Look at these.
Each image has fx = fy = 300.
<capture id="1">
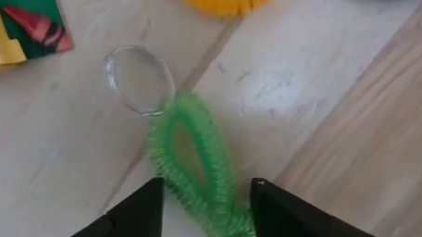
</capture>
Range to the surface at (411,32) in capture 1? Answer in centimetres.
11.1 cm.
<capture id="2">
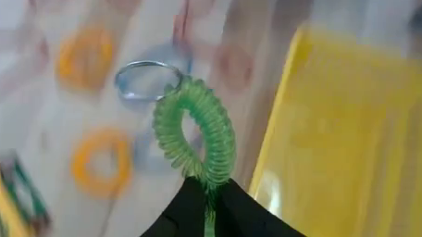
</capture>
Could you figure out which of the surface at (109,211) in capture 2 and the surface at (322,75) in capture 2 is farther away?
The surface at (322,75) in capture 2.
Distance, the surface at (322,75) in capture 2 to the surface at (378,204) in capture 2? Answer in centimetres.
12.0 cm.
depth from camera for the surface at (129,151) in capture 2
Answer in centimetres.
24.9 cm.
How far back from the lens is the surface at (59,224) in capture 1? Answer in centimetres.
10.5 cm.
